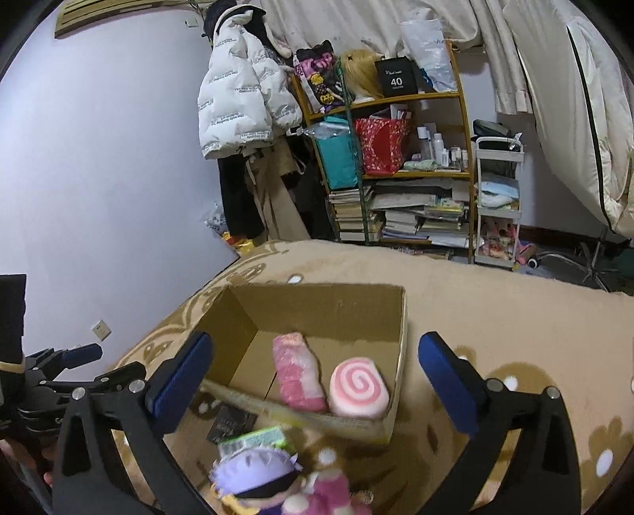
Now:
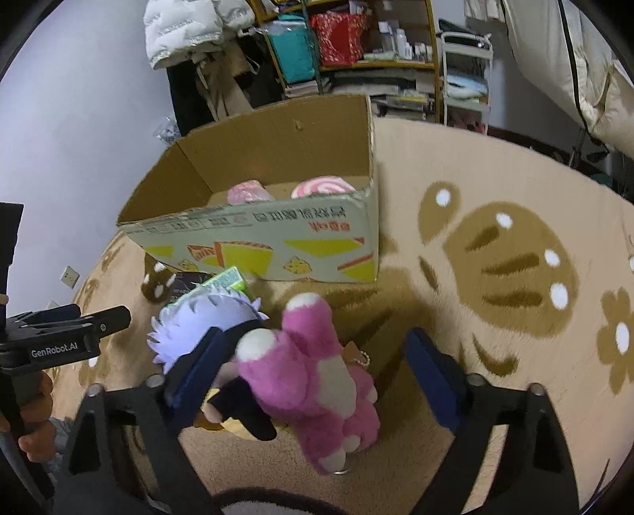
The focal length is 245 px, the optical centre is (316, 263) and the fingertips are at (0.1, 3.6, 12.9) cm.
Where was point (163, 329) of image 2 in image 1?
[223, 469]
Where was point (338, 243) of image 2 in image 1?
[360, 433]
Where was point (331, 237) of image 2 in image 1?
[356, 431]
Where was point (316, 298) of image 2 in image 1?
[338, 474]
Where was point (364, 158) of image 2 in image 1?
[395, 334]
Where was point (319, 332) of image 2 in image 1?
[337, 495]
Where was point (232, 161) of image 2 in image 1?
[278, 314]
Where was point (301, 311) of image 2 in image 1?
[327, 483]
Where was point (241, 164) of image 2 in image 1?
[286, 318]
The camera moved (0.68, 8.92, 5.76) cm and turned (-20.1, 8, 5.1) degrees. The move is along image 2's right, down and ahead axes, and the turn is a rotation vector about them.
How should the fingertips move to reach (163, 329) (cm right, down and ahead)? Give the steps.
Match in image 1: (223, 469)
Lens distortion: significant, but it mostly cancels in the depth
With the camera's turn undone = (223, 469) rotated by (20.1, -8, -5.1) degrees = (217, 366)
Shift in x = 217 − 163 = 54 px
Pixels from centre = 217 − 316 = -99 px
Depth = (focal length × move right − pixels from centre × move ahead) ÷ shift = (245 × 0.68 − (-99) × 5.76) ÷ 54 = (166.6 − (-570.24)) ÷ 54 = 736.84 ÷ 54 = 13.6 cm
Right of the camera ≈ -10.2 cm
Down from the camera ≈ 4.4 cm
Offset = (right, down, depth) − fingertips = (-10.2, 4.4, 13.6) − (0.1, 3.6, 12.9) = (-10.3, 0.8, 0.7) cm
Between the fingers? no
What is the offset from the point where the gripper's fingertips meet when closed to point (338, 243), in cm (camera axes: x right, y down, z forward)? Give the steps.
Match in image 1: (360, 433)
Lens distortion: too large to triangulate
Depth ≈ 16.4 cm
Right of the camera = (x − centre x) × depth ÷ focal length = (338 − 316) × 16.4 ÷ 245 = 1.5 cm
Down from the camera = (y − centre y) × depth ÷ focal length = (243 − 263) × 16.4 ÷ 245 = -1.3 cm
Offset = (right, down, depth) − fingertips = (1.5, -1.3, 16.4) − (0.1, 3.6, 12.9) = (1.4, -4.9, 3.5) cm
Between the fingers? no
